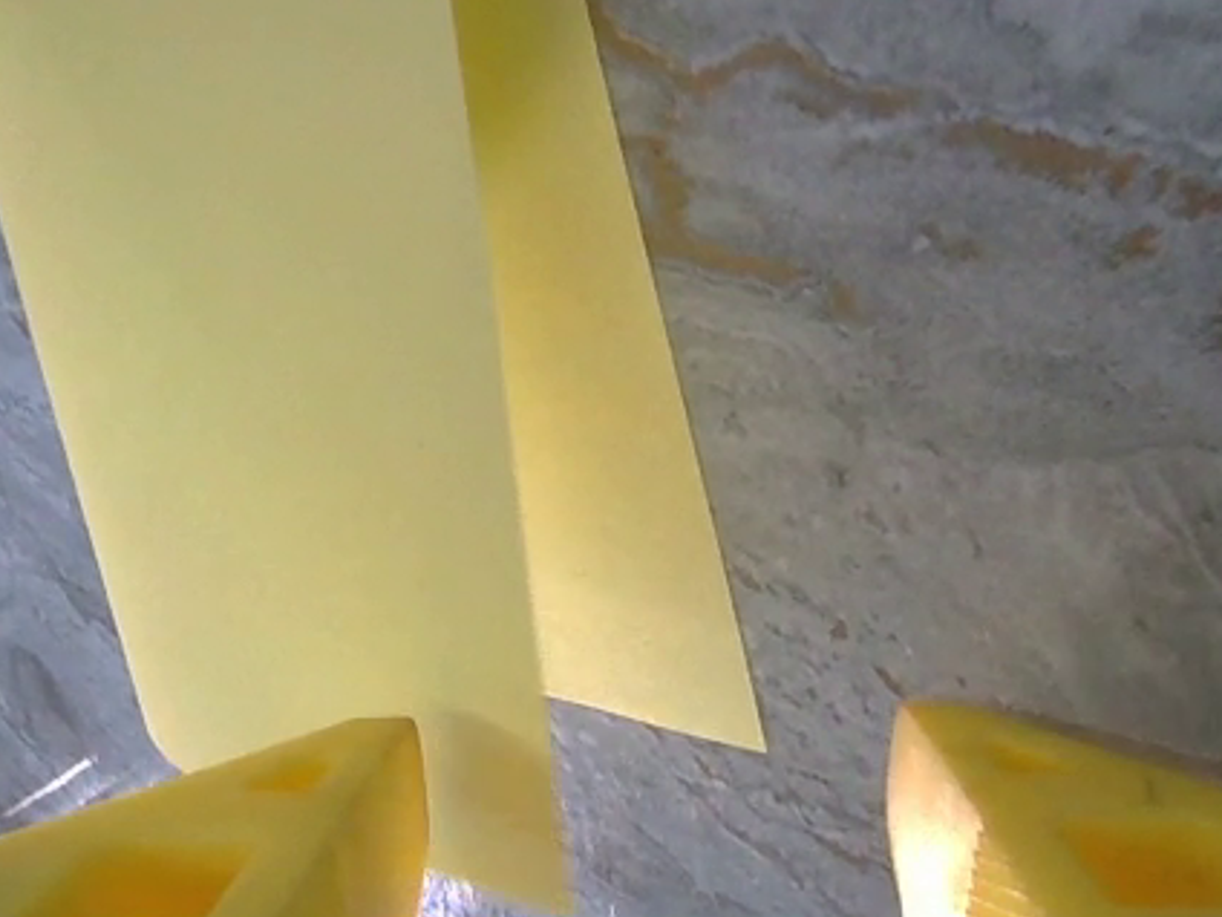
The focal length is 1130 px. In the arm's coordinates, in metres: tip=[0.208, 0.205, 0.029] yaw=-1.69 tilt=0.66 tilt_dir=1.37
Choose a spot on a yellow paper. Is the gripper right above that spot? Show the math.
Yellow paper: pixel (632, 609)
Spot straight below the gripper: (768, 660)
Gap right in the image: about -0.016 m
Gap up in the image: about -0.001 m
Image right, in the arm's axes = (cos(yaw), sin(yaw)) = (cos(-1.69), sin(-1.69)) = (-0.119, -0.993)
Image up, in the arm's axes = (-sin(yaw), cos(yaw)) = (0.993, -0.119)
Move = gap right * image right + gap up * image up = -0.016 * (-0.119, -0.993) + (-0.001) * (0.993, -0.119) = (0.001, 0.016) m
Goal = tip + move = (0.208, 0.205) + (0.001, 0.016) = (0.209, 0.221) m
Length of the move = sqrt(0.001^2 + 0.016^2) = 0.016 m
Lined up (within 0.02 m)? 0.016 < 0.02, so yes
